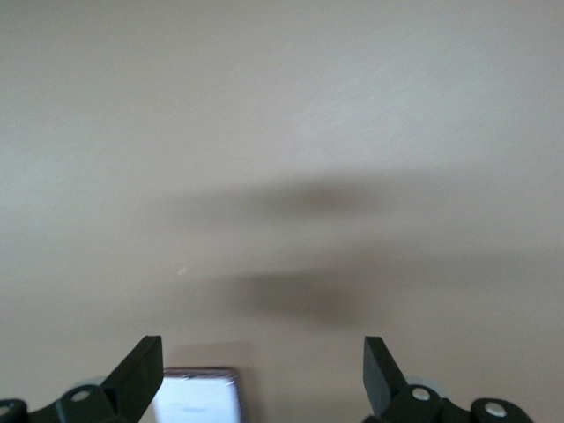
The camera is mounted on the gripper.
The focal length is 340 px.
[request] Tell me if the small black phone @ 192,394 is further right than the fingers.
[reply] Nope
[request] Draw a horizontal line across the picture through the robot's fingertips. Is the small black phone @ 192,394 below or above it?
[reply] Below
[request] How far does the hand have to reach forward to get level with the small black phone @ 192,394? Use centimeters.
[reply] 12.0 centimeters
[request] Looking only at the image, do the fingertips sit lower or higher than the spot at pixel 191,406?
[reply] Higher
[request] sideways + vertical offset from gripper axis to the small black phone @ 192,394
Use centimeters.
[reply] Left: 7.0 centimeters, down: 10.3 centimeters
